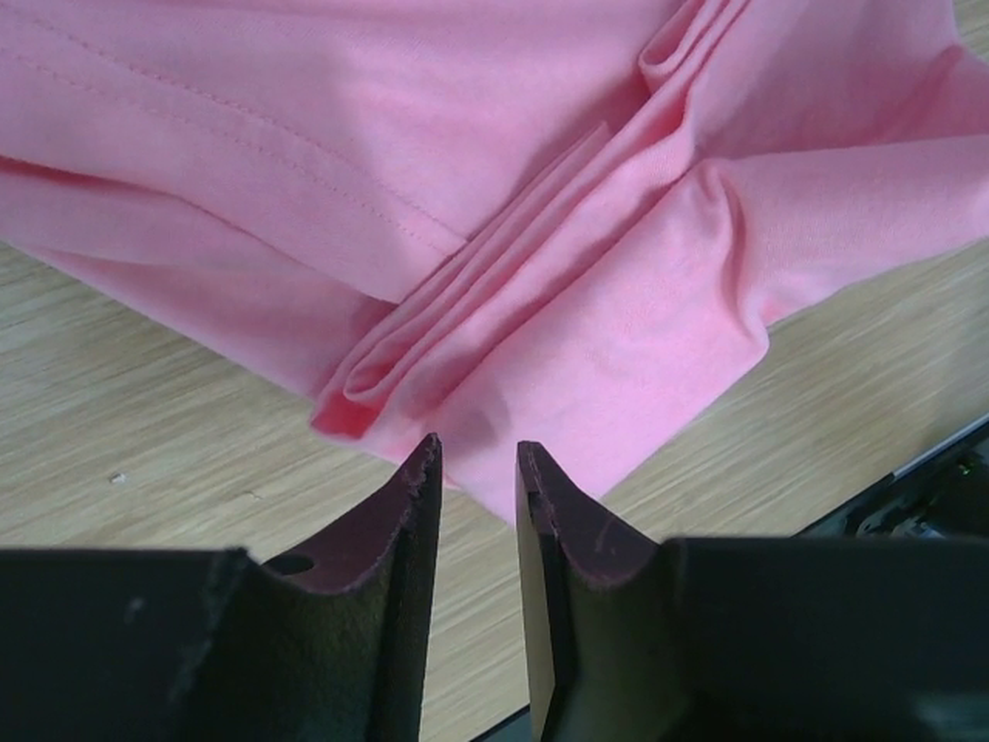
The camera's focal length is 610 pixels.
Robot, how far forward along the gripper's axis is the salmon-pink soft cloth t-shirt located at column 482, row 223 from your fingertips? 47 mm.
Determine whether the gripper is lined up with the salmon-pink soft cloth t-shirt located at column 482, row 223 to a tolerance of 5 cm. Yes.
